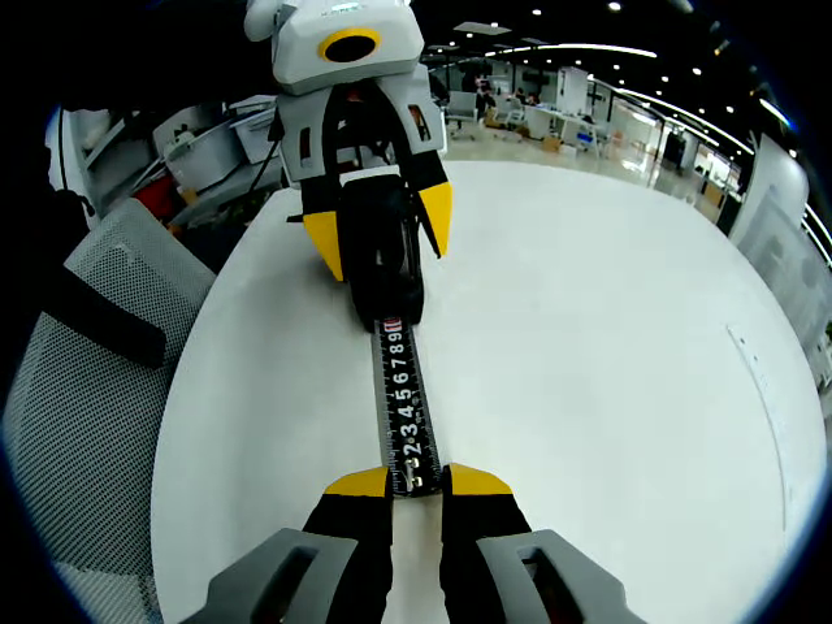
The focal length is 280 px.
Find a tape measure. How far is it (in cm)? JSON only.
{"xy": [414, 464], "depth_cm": 11.6}
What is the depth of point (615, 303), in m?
0.192
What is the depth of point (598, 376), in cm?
15.1
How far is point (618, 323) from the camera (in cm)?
17.9
